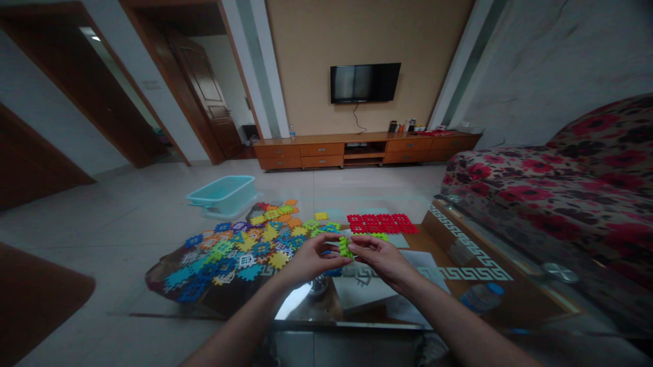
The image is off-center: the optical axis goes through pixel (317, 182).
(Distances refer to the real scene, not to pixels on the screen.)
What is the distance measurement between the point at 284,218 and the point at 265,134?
1.864 metres

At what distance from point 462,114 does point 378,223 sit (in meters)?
2.287

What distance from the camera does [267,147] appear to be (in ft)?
6.082

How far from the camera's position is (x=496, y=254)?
0.512 meters

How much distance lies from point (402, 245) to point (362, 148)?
6.655 feet

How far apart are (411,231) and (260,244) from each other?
501 mm

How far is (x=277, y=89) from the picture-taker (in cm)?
172.0

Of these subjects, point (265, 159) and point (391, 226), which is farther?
point (265, 159)

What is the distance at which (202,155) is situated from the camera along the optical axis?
8.244ft

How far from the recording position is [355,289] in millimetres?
539

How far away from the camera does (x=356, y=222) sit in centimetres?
57.8

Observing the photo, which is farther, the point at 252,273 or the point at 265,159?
the point at 265,159

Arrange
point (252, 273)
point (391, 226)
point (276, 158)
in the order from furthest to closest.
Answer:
1. point (276, 158)
2. point (391, 226)
3. point (252, 273)

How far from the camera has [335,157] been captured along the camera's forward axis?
75.91 inches

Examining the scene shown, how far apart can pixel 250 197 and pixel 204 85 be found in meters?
2.641

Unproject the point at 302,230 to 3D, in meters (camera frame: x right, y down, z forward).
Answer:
(-0.055, 0.226, 0.563)

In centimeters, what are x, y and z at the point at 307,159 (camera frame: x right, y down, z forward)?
(-13.1, -38.1, 193.6)

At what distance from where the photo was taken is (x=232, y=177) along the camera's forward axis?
2.619 feet

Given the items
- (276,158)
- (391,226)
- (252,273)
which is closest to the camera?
(252,273)

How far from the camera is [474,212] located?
1.015 m

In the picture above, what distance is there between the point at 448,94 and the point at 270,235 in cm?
253.5

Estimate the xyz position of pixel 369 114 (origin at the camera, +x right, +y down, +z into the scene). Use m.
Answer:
(0.644, -1.116, 1.959)
